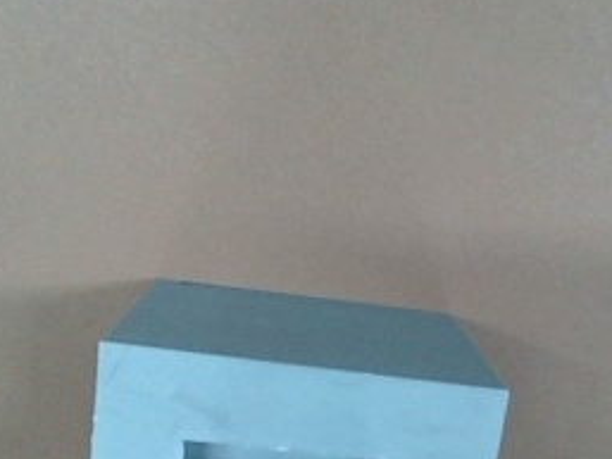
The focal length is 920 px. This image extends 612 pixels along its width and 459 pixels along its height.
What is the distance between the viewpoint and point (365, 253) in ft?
0.894

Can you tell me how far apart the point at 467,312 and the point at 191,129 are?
0.097m

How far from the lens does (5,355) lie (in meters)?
0.275

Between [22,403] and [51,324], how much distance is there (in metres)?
0.026

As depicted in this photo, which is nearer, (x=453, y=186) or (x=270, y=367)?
(x=270, y=367)

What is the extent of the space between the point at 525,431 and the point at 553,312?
3.9 centimetres

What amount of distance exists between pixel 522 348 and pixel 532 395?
0.016 metres

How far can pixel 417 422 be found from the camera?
197 millimetres

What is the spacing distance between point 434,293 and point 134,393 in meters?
0.111

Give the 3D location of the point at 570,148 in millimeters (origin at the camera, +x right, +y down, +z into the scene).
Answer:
(77, -23, 270)

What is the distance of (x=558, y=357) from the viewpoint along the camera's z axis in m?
0.277

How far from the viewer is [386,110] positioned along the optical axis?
0.879 ft

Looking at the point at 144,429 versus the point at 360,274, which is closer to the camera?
the point at 144,429

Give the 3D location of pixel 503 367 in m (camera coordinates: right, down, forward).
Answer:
(0.061, 0.042, 0.277)

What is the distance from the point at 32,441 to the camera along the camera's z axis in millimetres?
278

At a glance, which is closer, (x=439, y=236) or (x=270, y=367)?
(x=270, y=367)

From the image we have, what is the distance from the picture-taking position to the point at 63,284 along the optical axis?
0.272 m

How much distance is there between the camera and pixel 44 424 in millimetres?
278

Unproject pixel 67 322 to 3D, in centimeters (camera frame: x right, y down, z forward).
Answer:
(-7.1, 2.8, 27.4)

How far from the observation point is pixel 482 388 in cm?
19.6

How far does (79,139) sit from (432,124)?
10.0cm
